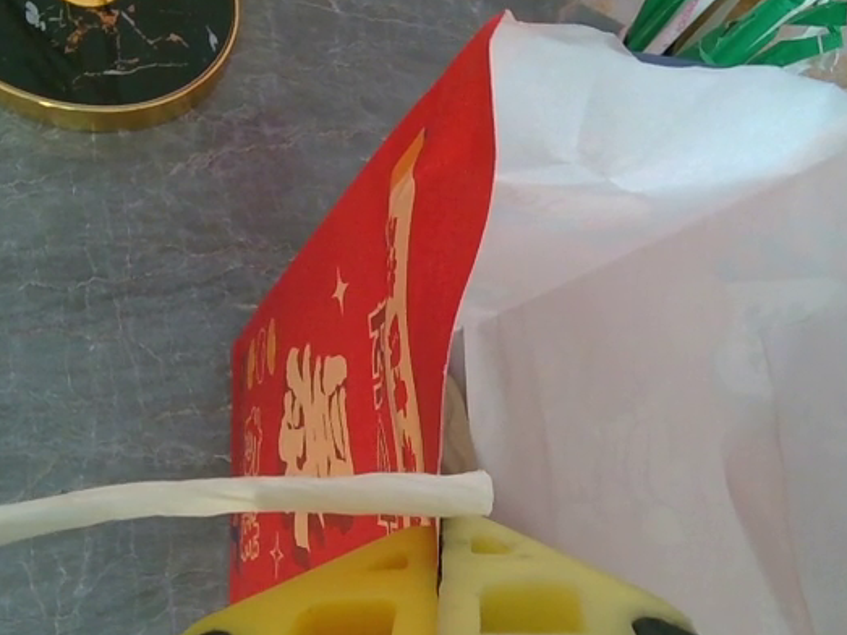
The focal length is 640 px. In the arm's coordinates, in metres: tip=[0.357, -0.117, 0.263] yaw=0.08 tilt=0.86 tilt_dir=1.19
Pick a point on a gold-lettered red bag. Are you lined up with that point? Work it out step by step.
Gold-lettered red bag: at (361, 362)
Going straight down, the gripper lands at: (220, 522)
Gap right in the picture ~ -0.001 m
Gap up in the picture ~ 0.037 m
Picture right, in the arm's axes = (cos(yaw), sin(yaw)) = (cos(0.08), sin(0.08)) = (0.997, 0.080)
Picture up, in the arm's axes = (-sin(yaw), cos(yaw)) = (-0.080, 0.997)
Move = gap right * picture right + gap up * picture up = -0.001 * (0.997, 0.080) + 0.037 * (-0.080, 0.997) = (-0.004, 0.037) m
Target = tip + move = (0.357, -0.117) + (-0.004, 0.037) = (0.353, -0.080) m
Distance to move = sqrt((-0.004)**2 + 0.037**2) = 0.037 m
Lined up (within 0.02 m)? 0.037 >= 0.02, so no
